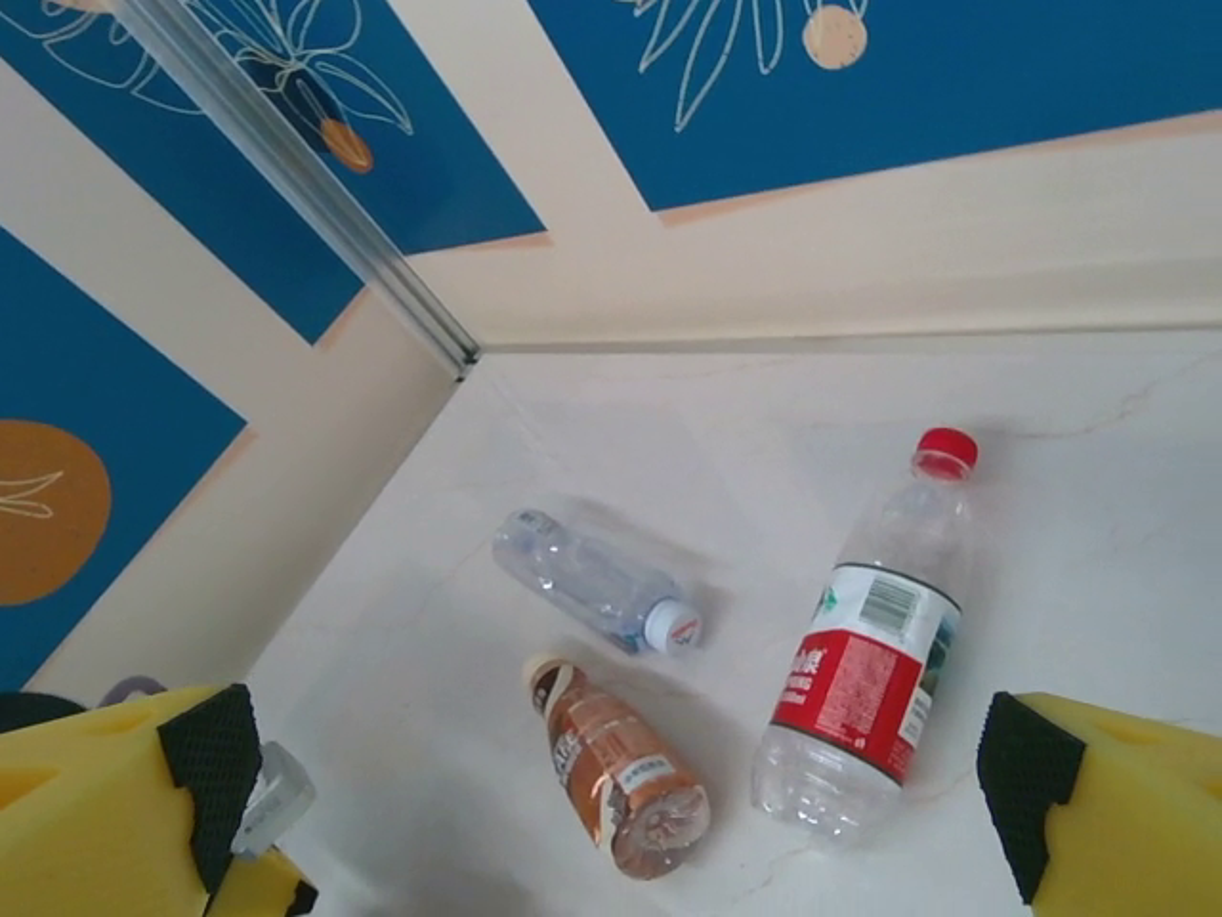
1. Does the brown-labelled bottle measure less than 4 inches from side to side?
yes
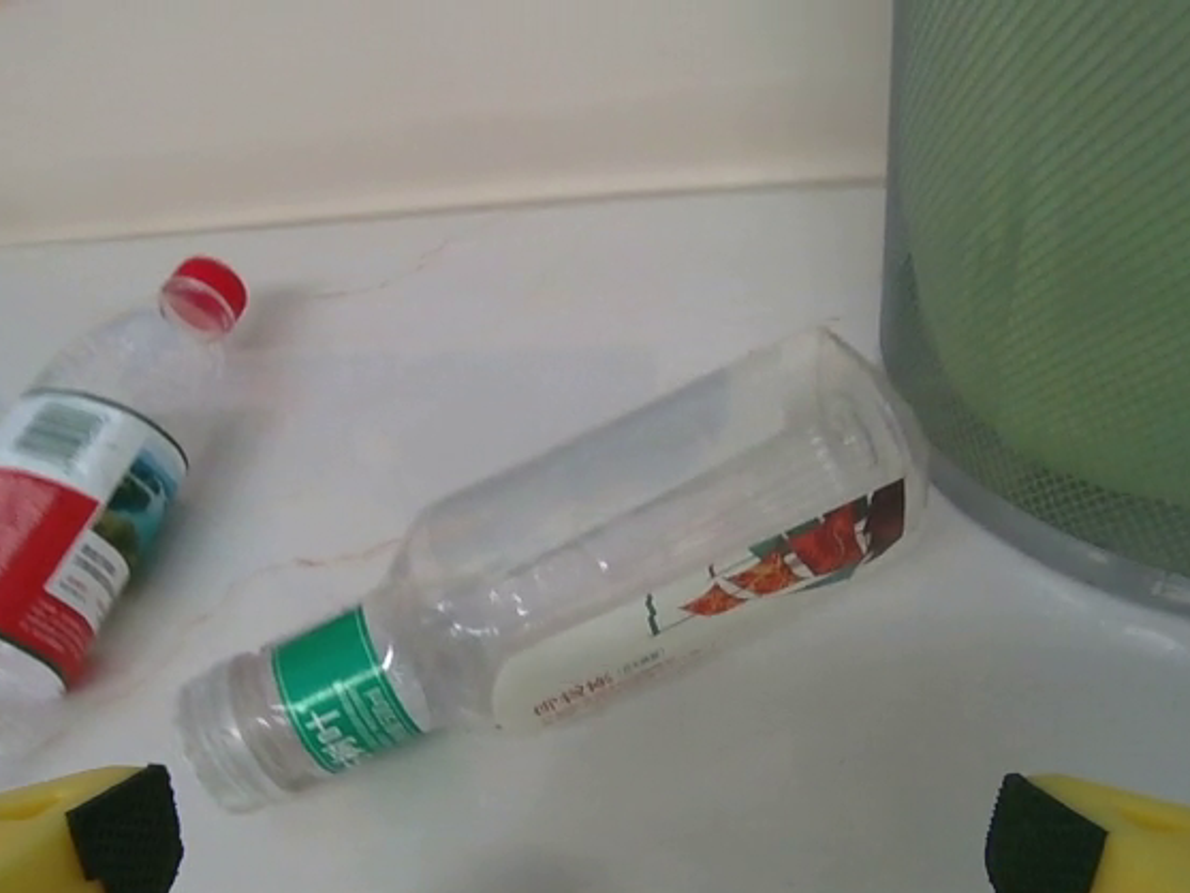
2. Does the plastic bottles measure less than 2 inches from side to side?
no
